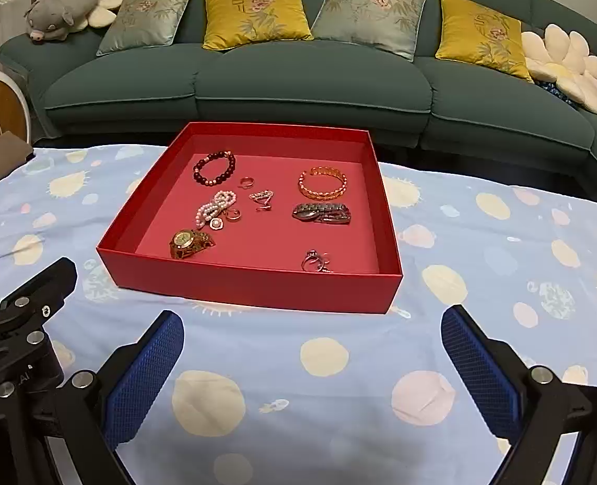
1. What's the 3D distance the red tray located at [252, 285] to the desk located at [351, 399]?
About 107 millimeters
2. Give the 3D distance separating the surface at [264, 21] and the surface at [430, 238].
About 1089 millimeters
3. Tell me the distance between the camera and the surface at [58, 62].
About 885 millimeters
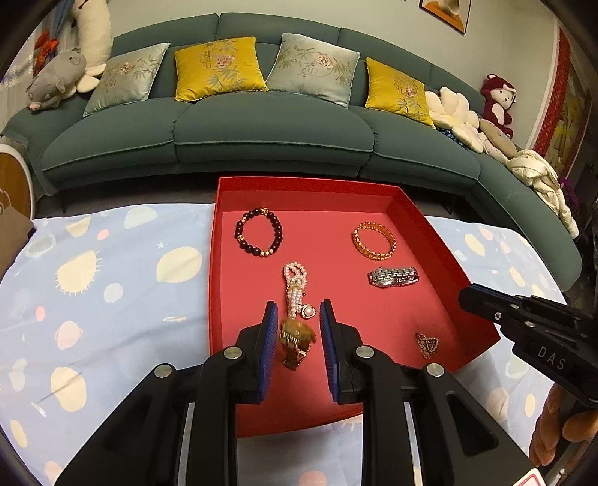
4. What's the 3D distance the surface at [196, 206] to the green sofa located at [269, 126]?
About 515 millimeters
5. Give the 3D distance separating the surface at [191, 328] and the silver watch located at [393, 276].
About 198 millimeters
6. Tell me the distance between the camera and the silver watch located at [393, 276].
About 227 millimeters
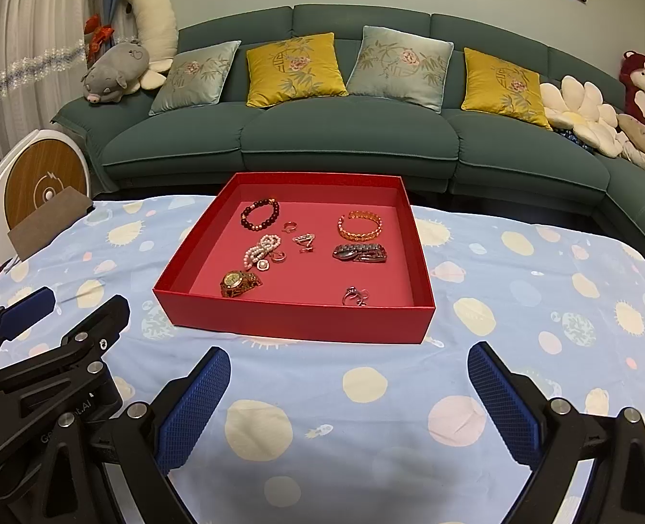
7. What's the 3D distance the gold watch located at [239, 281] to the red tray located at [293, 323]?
About 81 millimeters
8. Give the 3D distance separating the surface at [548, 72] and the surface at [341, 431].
About 1829 millimeters
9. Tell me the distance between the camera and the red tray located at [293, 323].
About 232 millimeters
